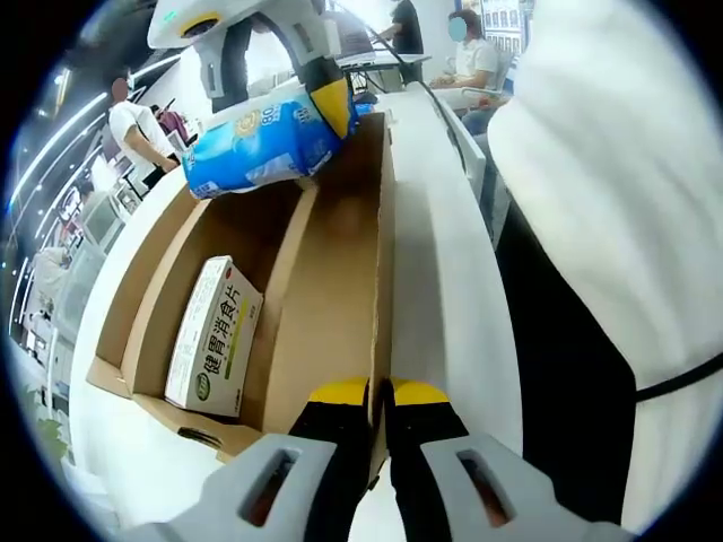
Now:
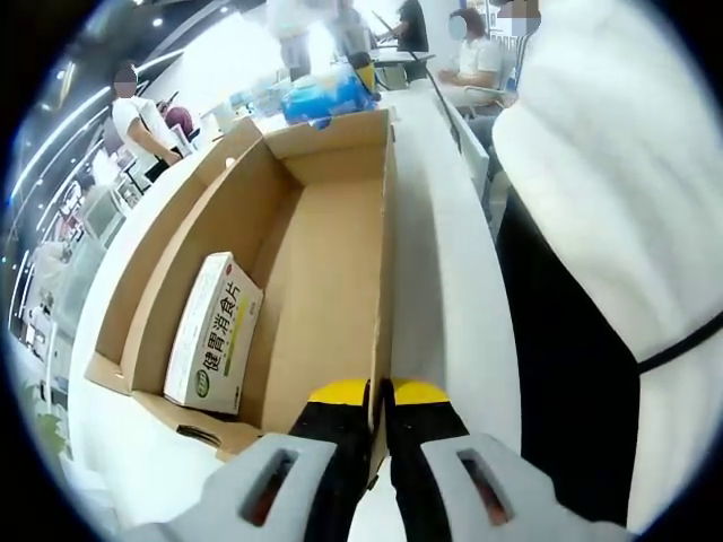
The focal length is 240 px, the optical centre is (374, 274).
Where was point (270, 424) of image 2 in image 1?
[271, 425]
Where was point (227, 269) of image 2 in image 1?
[227, 273]
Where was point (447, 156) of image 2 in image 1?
[445, 157]
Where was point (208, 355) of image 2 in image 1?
[208, 358]
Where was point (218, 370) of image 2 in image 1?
[219, 373]
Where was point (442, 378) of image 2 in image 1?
[442, 379]
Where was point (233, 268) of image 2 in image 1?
[232, 271]
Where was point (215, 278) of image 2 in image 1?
[214, 282]
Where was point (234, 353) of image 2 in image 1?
[235, 357]
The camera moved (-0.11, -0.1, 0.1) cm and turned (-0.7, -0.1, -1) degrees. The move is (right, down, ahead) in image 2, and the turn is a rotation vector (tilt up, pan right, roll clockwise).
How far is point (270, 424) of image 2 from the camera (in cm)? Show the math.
In image 1: (271, 425)
Lens distortion: too large to triangulate
Depth ≈ 14.6 cm
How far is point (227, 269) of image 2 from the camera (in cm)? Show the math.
In image 1: (227, 273)
Lens distortion: too large to triangulate
Depth ≈ 15.7 cm
